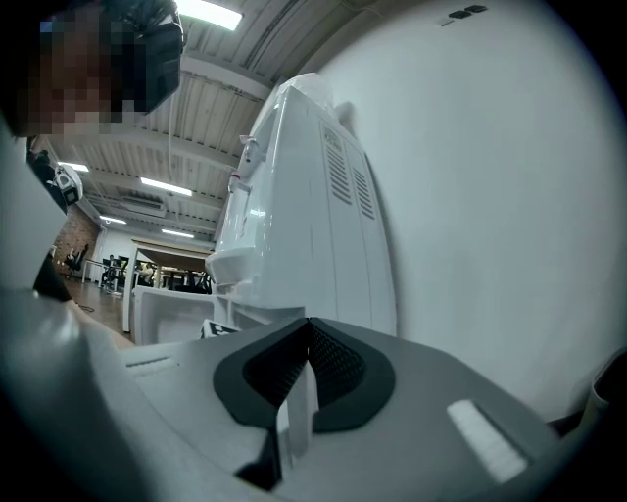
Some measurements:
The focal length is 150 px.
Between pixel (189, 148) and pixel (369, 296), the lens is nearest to pixel (369, 296).
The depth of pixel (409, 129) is 29 centimeters.
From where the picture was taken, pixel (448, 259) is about 20 centimeters away.
